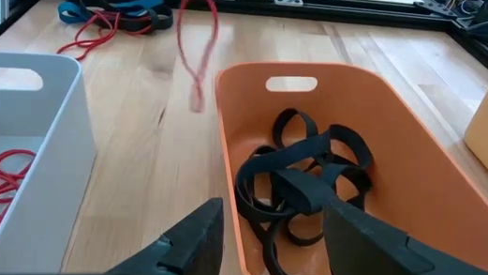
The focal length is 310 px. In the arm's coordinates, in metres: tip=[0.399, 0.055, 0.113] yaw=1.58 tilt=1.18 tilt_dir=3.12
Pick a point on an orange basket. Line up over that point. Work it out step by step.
Orange basket: pixel (424, 197)
Where the gripper would land: (254, 273)
Offset right in the picture ≈ 0.124 m
Offset up in the picture ≈ 0.070 m
Picture right, in the arm's axes = (cos(yaw), sin(yaw)) = (cos(1.58), sin(1.58)) = (-0.009, 1.000)
Picture up, in the arm's axes = (-sin(yaw), cos(yaw)) = (-1.000, -0.009)
Move = offset right × picture right + offset up × picture up = 0.124 × (-0.009, 1.000) + 0.070 × (-1.000, -0.009) = (-0.071, 0.123) m
Goal = tip + move = (0.399, 0.055) + (-0.071, 0.123) = (0.328, 0.178) m
Length of the move = √((-0.071)² + 0.123²) = 0.142 m
Already lined up (within 0.02 m)? 0.142 ≥ 0.02, so no
